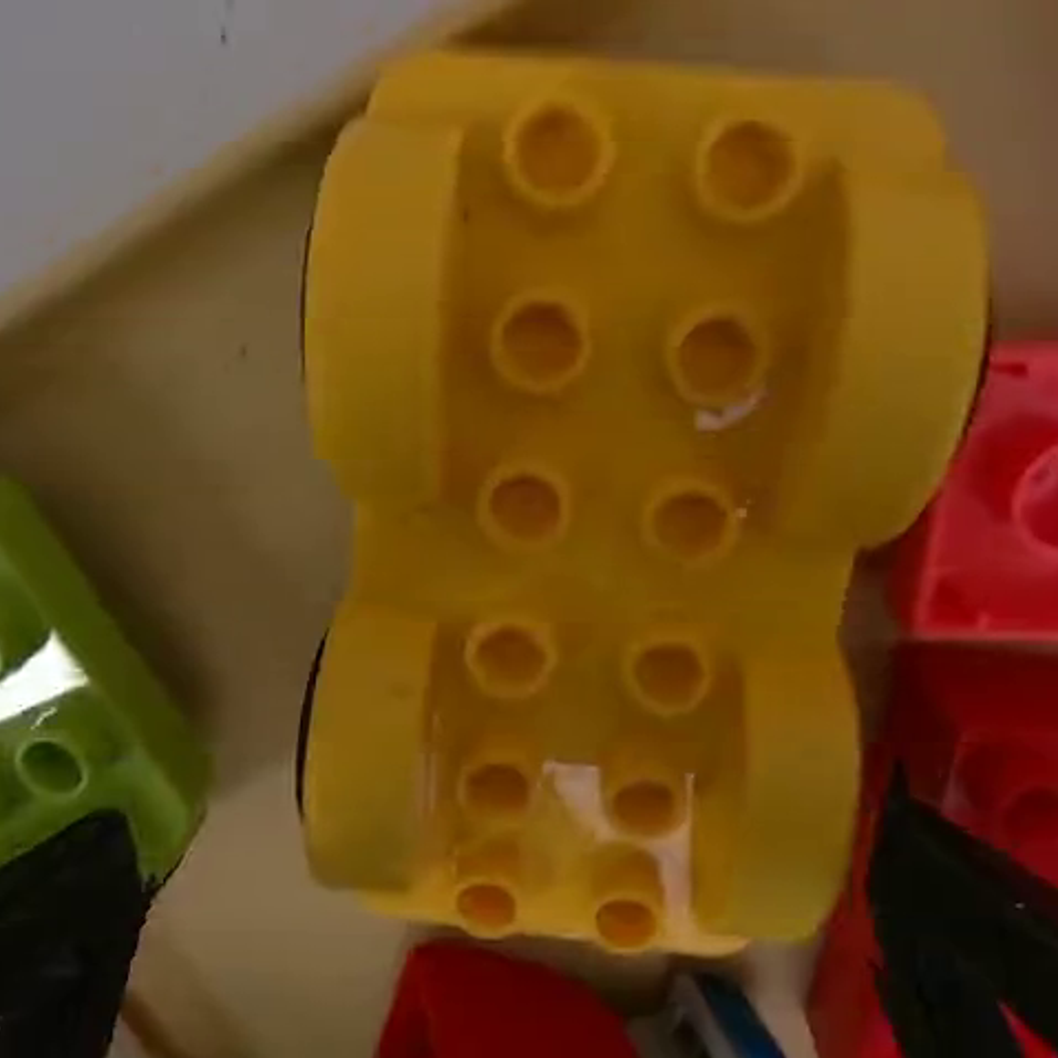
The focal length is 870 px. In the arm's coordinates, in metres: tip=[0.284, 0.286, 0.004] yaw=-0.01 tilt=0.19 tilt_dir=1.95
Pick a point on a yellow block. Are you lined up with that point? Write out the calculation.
Yellow block: pixel (646, 321)
Where the gripper would land: (504, 851)
Error right in the picture: about 0.013 m
Error up in the picture: about 0.056 m
Picture right, in the arm's axes = (cos(yaw), sin(yaw)) = (cos(-0.01), sin(-0.01)) = (1.000, -0.010)
Picture up, in the arm's axes = (-sin(yaw), cos(yaw)) = (0.010, 1.000)
Move = error right * picture right + error up * picture up = 0.013 * (1.000, -0.010) + 0.056 * (0.010, 1.000) = (0.014, 0.056) m
New position = tip + move = (0.284, 0.286) + (0.014, 0.056) = (0.298, 0.342) m
Length of the move = sqrt(0.014^2 + 0.056^2) = 0.058 m
Lined up (within 0.02 m)? 0.058 >= 0.02, so no
